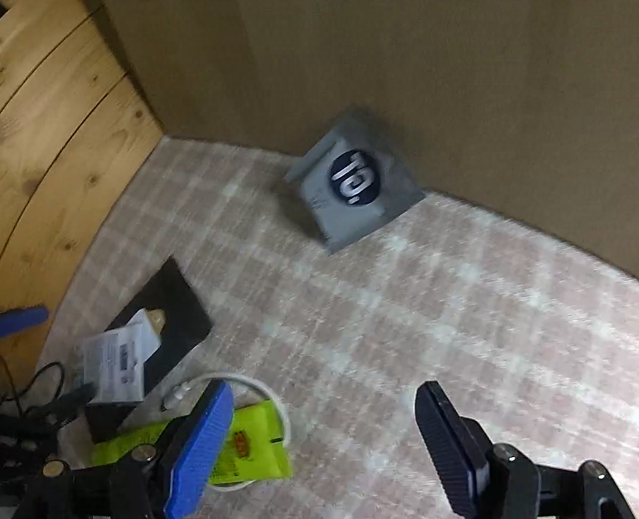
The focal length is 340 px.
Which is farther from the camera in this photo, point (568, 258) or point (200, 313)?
point (200, 313)

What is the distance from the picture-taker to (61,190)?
26.2 cm

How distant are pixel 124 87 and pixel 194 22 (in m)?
0.148

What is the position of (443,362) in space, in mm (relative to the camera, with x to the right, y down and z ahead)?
(66, 53, 164)

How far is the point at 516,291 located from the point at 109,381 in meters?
0.272

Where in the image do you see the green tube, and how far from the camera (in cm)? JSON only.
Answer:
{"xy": [257, 442], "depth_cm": 15.8}

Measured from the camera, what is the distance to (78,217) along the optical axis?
284 millimetres

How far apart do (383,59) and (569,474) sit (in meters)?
0.193

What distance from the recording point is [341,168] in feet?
0.677

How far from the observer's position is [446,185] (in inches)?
7.84

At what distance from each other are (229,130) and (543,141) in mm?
242

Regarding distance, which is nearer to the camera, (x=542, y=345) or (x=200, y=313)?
(x=542, y=345)

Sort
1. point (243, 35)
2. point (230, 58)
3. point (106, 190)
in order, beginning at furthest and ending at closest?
point (106, 190) > point (230, 58) > point (243, 35)

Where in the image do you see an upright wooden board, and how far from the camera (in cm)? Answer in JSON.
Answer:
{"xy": [432, 42], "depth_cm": 13.3}

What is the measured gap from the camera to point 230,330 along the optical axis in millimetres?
207

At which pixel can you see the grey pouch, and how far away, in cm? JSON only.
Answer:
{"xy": [355, 184], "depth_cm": 20.3}

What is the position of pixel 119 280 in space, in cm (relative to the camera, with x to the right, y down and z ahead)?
(-17.6, 1.4, 26.0)

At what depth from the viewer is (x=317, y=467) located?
156 mm

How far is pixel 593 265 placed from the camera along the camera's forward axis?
0.517 ft

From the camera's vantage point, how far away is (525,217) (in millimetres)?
177
